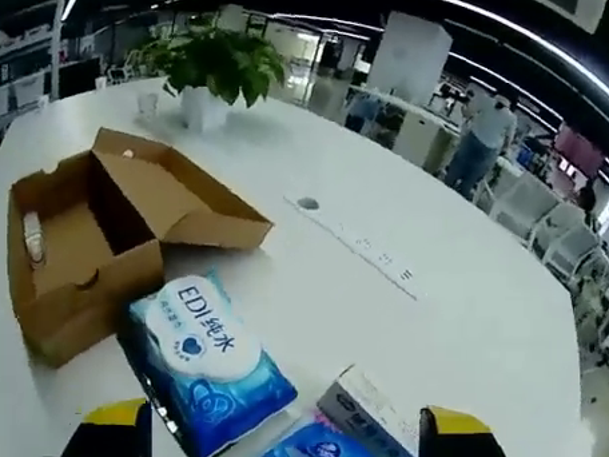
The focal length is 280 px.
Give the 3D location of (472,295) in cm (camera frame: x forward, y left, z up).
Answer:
(42.7, -29.9, -10.6)

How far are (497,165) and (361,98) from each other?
2.270 meters

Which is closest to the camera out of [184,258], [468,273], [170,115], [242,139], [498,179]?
[184,258]

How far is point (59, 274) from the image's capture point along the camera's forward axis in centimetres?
25.6

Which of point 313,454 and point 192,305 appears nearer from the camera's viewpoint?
point 313,454

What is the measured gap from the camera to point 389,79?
15.241ft

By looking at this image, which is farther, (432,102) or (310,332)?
(432,102)

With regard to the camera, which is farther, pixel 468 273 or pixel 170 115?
pixel 170 115

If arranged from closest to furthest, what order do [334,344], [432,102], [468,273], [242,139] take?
[334,344] < [468,273] < [242,139] < [432,102]

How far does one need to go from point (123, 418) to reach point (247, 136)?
29.33 inches

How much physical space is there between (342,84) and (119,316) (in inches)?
225.27

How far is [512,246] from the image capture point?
26.57 inches

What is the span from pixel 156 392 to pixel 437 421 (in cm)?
22.8

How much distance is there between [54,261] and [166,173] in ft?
0.803

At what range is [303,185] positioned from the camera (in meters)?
0.569

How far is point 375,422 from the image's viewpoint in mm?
171

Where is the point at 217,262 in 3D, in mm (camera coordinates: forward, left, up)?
(345, 111, -42)

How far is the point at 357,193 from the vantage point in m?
0.602

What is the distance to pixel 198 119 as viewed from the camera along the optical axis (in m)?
0.701

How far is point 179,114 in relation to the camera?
0.825 metres

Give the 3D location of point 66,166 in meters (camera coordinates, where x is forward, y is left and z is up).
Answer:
(0.323, 0.371, 0.120)

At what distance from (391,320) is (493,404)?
7.63 inches

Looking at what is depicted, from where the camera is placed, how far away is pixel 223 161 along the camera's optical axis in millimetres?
583
